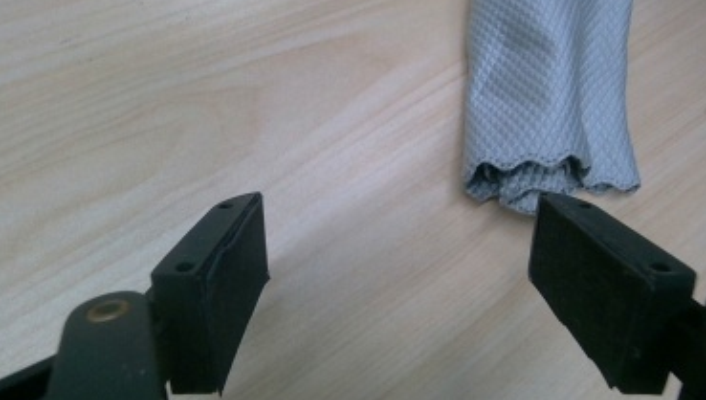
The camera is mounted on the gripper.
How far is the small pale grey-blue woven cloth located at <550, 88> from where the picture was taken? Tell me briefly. Around 139 millimetres.
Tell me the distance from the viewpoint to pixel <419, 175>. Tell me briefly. I'd say 151 millimetres.
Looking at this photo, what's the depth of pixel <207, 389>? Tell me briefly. Roughly 71 millimetres from the viewpoint.
